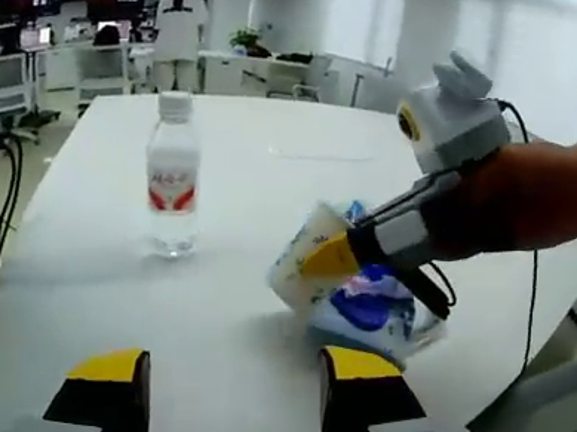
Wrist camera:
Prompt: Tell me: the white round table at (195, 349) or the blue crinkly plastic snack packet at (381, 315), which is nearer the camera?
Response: The white round table is closer to the camera.

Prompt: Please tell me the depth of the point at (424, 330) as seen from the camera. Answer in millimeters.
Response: Looks like 317 millimeters.

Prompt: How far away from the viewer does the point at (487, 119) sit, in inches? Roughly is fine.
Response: The camera is 7 inches from the point at (487, 119).

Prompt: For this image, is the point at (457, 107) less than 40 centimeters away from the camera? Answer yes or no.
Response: Yes.

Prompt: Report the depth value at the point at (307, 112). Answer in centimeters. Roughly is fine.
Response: About 107 centimeters from the camera.

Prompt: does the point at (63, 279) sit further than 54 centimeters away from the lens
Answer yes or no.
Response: No.

